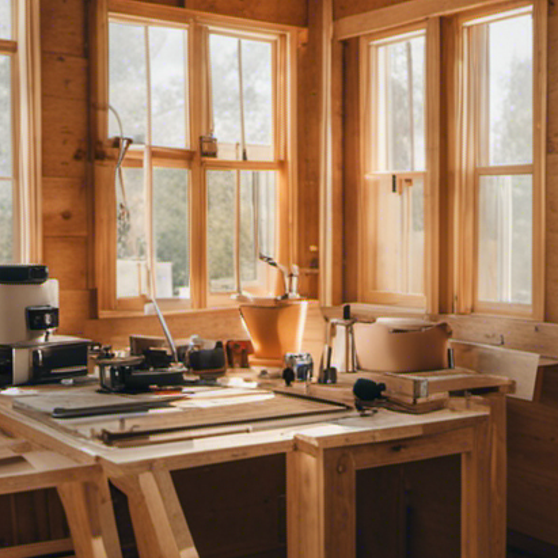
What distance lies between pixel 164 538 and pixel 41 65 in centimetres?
275

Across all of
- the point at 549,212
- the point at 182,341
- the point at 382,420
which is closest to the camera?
the point at 382,420

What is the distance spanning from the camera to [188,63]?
18.7ft

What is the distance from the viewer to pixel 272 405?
3.84 metres

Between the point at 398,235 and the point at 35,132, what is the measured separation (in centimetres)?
179

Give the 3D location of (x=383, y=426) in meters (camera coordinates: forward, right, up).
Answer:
(3.51, 0.34, -0.48)

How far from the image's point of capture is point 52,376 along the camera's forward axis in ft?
14.1

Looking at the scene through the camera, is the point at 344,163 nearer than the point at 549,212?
No

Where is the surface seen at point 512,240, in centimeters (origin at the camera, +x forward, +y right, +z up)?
(493, 105, 17)

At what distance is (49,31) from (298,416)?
8.07 feet

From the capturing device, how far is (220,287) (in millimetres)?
5760

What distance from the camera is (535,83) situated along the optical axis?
4.66 meters

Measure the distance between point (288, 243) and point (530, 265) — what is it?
154 cm

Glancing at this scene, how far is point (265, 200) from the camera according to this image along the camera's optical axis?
5.94 metres

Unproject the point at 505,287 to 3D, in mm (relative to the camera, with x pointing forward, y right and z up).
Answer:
(4972, 1032, -35)

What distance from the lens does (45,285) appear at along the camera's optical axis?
4.32 m

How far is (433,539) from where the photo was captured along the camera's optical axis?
5.09 m

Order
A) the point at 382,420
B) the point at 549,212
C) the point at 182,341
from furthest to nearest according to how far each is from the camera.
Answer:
the point at 182,341 → the point at 549,212 → the point at 382,420

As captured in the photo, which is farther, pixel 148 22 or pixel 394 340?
pixel 148 22

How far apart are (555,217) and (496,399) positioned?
3.00ft

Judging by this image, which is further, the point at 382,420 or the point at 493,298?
the point at 493,298

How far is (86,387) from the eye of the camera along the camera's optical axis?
4.23 metres

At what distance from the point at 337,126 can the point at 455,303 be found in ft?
4.23
